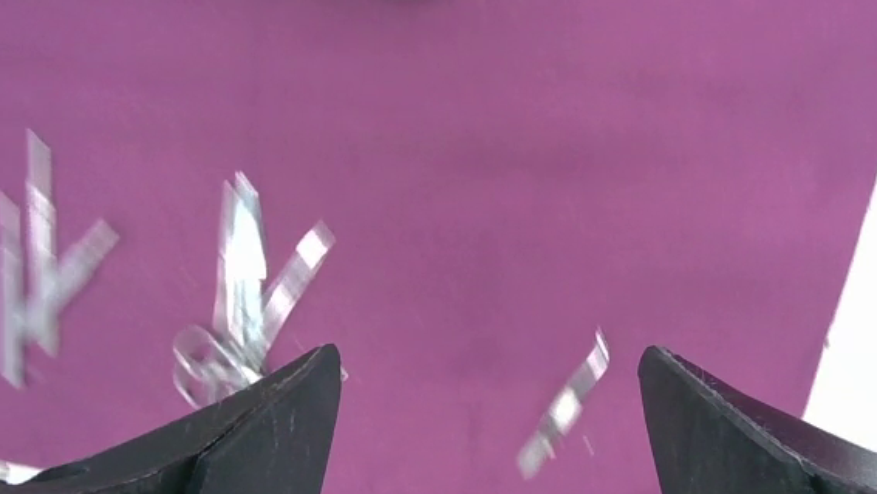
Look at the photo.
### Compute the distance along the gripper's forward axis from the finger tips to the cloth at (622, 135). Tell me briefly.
It's 16.7 centimetres.

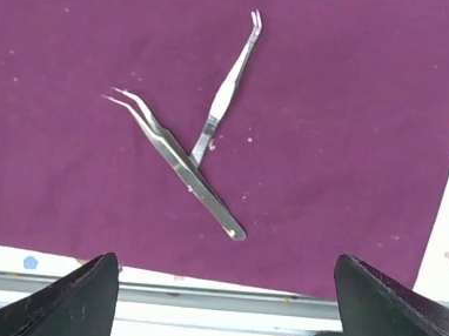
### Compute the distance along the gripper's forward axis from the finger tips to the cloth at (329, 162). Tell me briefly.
It's 10.7 centimetres.

